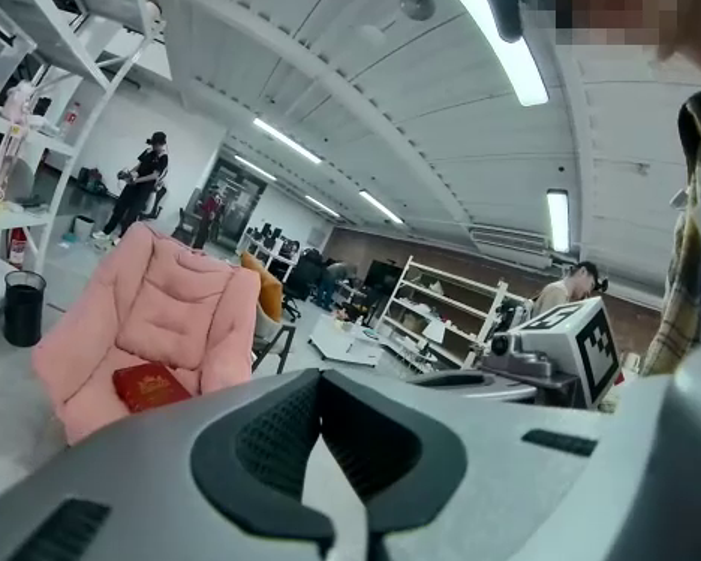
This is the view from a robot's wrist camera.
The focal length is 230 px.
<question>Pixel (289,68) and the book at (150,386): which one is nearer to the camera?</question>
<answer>the book at (150,386)</answer>
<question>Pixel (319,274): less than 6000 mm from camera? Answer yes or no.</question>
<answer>yes</answer>
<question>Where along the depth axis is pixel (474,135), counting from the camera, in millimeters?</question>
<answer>1910 mm</answer>
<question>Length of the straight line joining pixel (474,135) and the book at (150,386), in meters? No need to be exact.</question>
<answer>2.93 m</answer>
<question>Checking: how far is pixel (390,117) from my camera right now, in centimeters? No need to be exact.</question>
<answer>219 cm</answer>
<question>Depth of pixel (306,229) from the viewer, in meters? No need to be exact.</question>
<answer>4.89 m</answer>
